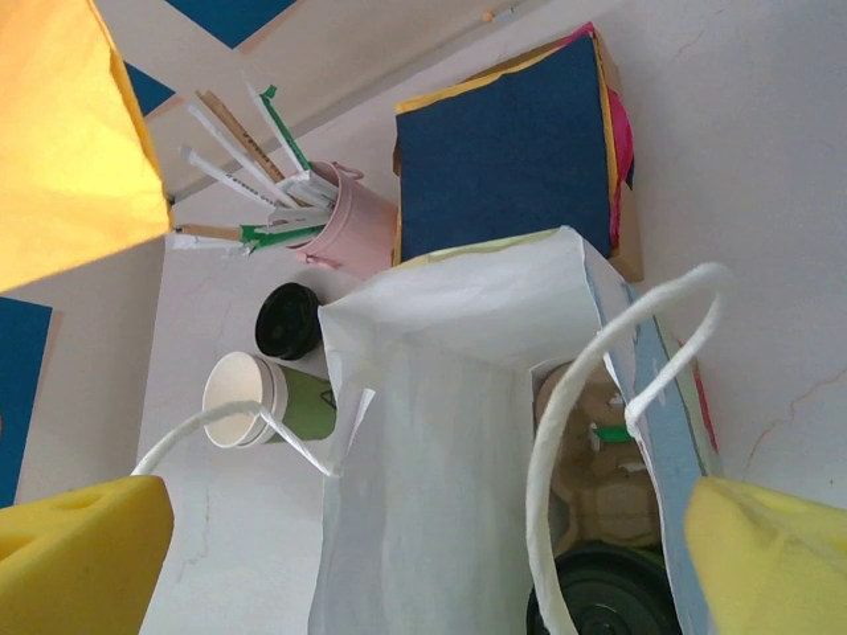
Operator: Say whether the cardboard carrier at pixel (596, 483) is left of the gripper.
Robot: no
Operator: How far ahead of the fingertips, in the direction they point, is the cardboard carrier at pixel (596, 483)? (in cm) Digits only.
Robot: 20.7
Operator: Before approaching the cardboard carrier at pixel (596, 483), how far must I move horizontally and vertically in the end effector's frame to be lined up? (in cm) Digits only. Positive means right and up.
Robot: [12.0, -19.7]
